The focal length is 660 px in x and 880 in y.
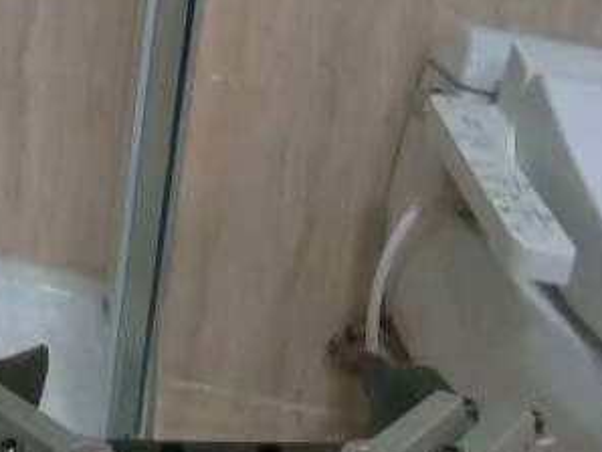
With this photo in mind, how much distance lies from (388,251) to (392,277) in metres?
0.068

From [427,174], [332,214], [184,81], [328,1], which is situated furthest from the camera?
[332,214]

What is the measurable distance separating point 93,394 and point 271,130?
430mm

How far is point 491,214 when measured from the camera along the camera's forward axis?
738 mm

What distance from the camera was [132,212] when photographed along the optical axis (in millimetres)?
701

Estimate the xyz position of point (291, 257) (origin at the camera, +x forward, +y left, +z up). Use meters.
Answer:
(1.174, 0.020, -0.039)

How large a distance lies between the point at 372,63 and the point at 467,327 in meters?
0.397

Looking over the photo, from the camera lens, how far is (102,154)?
3.480 feet

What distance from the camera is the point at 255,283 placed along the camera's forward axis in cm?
117.4

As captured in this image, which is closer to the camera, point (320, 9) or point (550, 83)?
point (550, 83)

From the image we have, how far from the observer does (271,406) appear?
1232 mm

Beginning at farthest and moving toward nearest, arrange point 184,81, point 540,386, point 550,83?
point 550,83
point 540,386
point 184,81

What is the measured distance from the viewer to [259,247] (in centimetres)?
115.8

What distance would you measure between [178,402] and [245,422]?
120mm

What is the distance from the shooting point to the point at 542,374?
755 millimetres

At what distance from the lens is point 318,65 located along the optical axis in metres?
1.100

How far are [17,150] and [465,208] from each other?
0.689 m

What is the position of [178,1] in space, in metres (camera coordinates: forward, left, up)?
(0.664, 0.126, 0.175)

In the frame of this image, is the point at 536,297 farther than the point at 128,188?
Yes

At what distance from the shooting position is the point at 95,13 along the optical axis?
3.290 ft

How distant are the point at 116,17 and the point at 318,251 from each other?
45.9 centimetres

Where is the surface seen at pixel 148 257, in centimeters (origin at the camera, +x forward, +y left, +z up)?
(73.1, 17.1, -2.7)

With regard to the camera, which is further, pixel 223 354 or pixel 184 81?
pixel 223 354
